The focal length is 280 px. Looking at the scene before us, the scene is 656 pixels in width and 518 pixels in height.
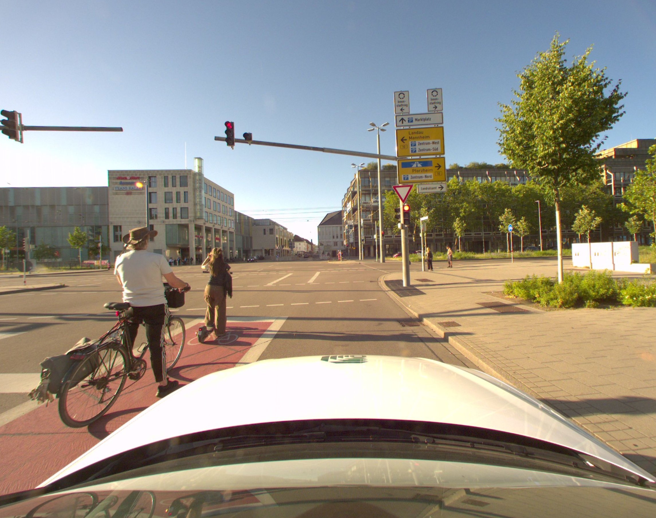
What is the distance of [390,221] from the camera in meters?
59.5

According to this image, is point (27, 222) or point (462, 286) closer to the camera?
point (462, 286)

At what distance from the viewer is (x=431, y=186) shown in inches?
426

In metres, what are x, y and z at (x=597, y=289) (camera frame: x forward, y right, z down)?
(6.14, 6.19, 0.70)

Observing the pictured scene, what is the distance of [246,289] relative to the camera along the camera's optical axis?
450 inches

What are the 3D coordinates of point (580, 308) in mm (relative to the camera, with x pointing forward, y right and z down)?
(5727, 5387, 1052)

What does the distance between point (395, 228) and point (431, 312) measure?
6248cm

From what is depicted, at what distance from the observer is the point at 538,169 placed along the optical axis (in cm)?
690

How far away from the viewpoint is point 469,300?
24.2 ft

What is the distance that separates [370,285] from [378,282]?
143 cm

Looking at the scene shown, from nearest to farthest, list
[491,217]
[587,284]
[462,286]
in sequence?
1. [587,284]
2. [462,286]
3. [491,217]

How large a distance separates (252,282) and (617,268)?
59.9 ft

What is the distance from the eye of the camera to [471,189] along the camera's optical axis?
176 feet

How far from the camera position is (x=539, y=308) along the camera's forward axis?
615 centimetres

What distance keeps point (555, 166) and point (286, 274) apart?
15398mm

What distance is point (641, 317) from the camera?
4.80 m

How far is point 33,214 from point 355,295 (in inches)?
3258

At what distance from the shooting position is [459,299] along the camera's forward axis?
25.3ft

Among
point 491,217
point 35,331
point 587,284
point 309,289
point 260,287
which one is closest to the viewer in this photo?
point 35,331

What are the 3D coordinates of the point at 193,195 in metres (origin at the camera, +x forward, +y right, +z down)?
(63.80, -30.28, -14.13)

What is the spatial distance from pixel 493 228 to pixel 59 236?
3866 inches

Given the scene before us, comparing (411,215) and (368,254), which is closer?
(411,215)

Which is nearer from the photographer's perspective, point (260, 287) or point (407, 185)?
point (407, 185)
